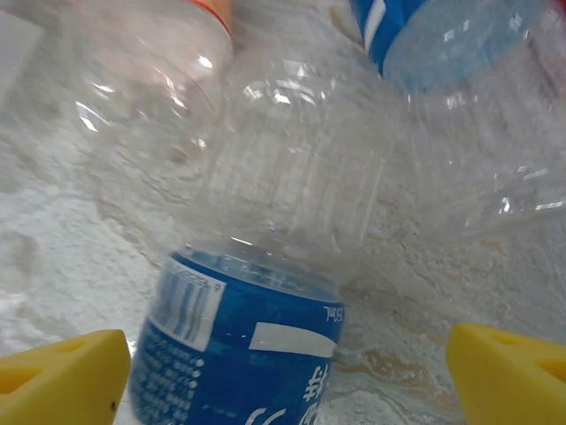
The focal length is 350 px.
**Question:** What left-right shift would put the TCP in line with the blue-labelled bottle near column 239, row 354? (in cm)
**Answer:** Left: 1.2 centimeters

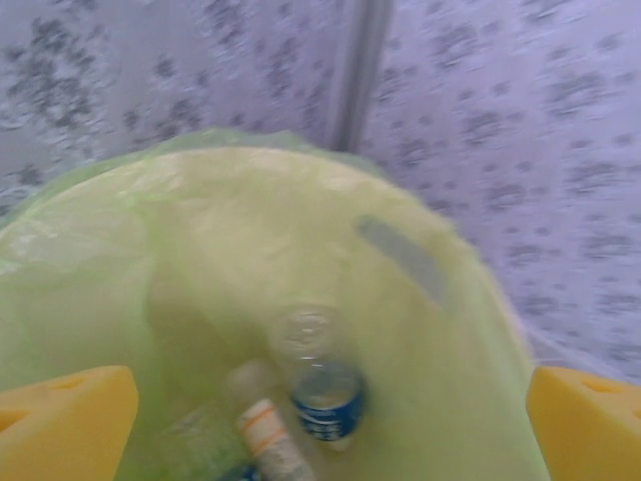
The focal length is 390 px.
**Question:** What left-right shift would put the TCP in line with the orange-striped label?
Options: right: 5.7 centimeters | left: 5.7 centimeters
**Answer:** left: 5.7 centimeters

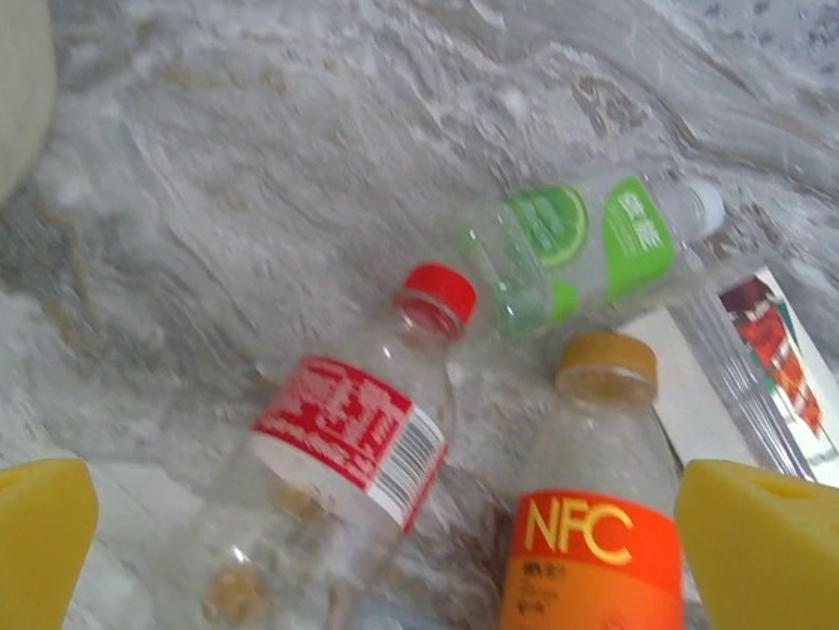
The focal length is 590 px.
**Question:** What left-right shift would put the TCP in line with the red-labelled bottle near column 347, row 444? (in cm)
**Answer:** Left: 1.1 centimeters

